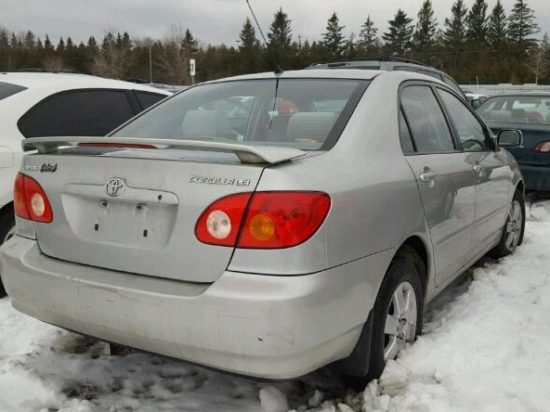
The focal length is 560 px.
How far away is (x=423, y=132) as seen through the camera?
10.1ft

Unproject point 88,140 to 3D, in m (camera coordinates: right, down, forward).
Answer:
(-0.78, -0.27, 2.34)

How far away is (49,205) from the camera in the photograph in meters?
2.38

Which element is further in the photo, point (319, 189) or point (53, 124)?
point (53, 124)

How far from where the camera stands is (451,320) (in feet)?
10.8

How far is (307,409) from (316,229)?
0.95 meters

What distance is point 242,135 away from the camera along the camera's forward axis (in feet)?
9.07

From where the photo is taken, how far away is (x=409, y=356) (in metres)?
2.75

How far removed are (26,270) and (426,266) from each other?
194cm

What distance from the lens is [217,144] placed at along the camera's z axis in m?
1.99

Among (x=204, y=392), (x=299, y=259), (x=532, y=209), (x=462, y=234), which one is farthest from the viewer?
(x=532, y=209)

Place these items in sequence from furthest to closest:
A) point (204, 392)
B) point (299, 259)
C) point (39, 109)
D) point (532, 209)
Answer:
point (532, 209), point (39, 109), point (204, 392), point (299, 259)

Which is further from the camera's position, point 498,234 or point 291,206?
point 498,234

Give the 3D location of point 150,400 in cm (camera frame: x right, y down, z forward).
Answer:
(-56, 88, 252)

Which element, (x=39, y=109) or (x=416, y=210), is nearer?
(x=416, y=210)

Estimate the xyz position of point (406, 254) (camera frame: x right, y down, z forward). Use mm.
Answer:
(624, 231, 2668)

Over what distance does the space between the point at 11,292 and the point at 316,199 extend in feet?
4.77

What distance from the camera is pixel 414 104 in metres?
3.11

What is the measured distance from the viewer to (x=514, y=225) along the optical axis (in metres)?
4.81

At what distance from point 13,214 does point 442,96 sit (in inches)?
114

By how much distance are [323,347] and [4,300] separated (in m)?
2.47

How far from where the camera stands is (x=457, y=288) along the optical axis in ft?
13.3

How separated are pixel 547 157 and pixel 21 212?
19.6 feet
